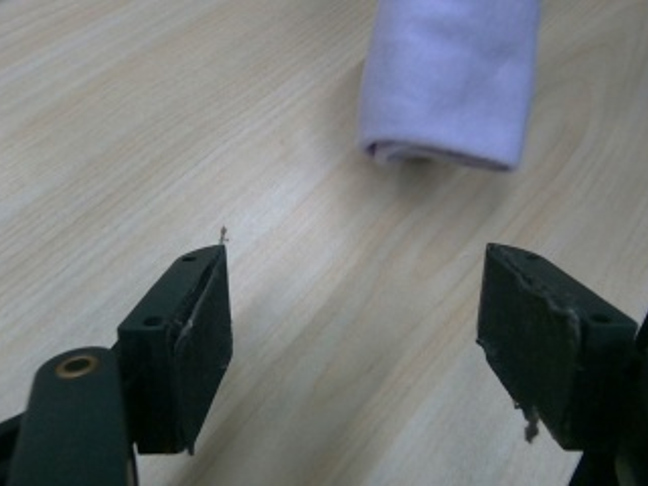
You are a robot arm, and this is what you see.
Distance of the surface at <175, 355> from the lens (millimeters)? 63
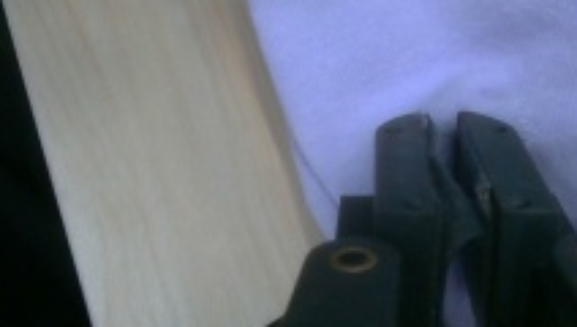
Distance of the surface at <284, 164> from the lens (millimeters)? 131
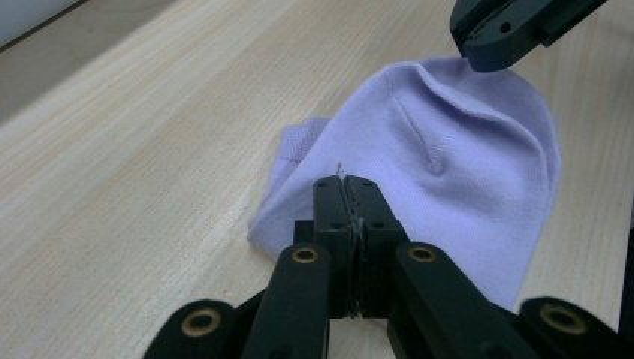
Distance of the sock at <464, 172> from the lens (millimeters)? 115
